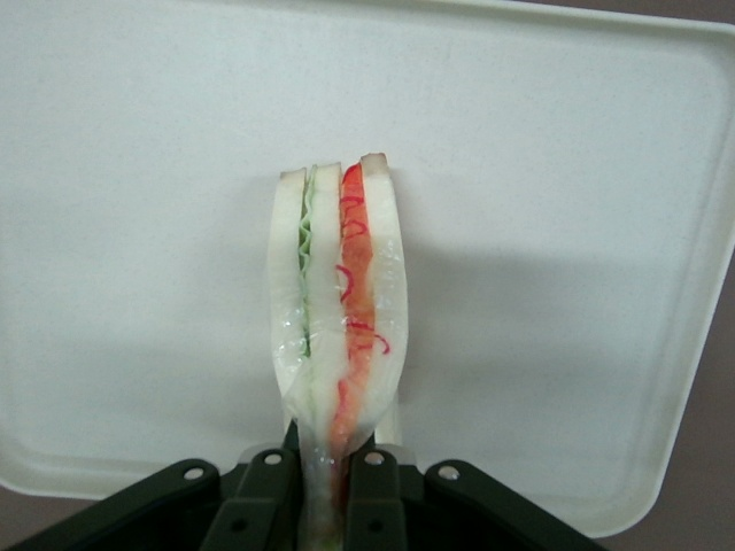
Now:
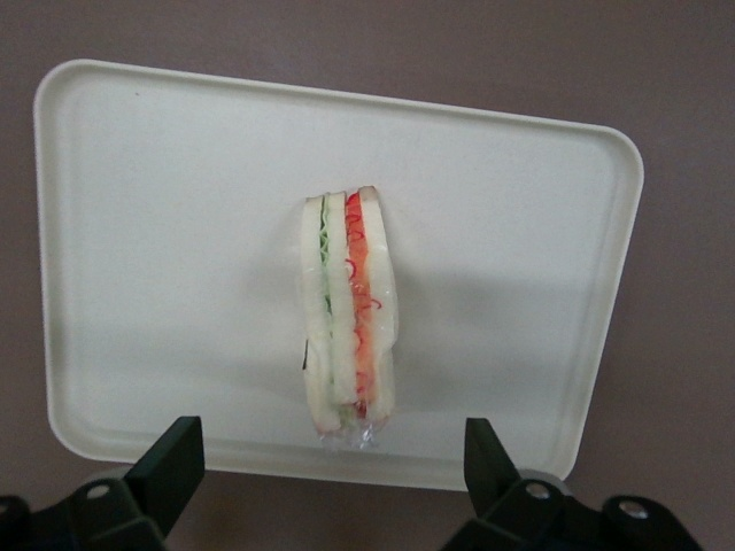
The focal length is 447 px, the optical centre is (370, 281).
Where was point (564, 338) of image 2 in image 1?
[646, 331]
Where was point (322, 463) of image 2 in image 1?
hidden
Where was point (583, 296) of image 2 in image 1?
[676, 275]
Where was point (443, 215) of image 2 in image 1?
[483, 164]
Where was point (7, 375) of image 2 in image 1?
out of view
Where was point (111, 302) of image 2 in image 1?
[41, 292]
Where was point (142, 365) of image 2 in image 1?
[88, 373]
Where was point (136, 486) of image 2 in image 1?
on the gripper
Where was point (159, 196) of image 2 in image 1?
[92, 147]
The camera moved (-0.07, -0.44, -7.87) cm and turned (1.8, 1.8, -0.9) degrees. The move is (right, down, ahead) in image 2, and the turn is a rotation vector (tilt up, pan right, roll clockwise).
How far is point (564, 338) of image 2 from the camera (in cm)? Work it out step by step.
In image 1: (646, 331)
Lens distortion: small
Corrected for the turn = (646, 331) rotated by (-1.8, -1.8, 0.9) degrees = (627, 348)
Disparity in x = 627 - 564 = 63 px
Pixels from centre = 627 - 370 = 257 px
Depth = (focal length × move right - pixels from centre × move ahead) / disparity = (447 × (-0.07) - 257 × (-7.87)) / 63 = (-31.29 - (-2022.59)) / 63 = 1991.3 / 63 = 31.6 cm
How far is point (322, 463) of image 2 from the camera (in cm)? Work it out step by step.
In image 1: hidden, so can't triangulate
Estimated depth ≈ 32.9 cm
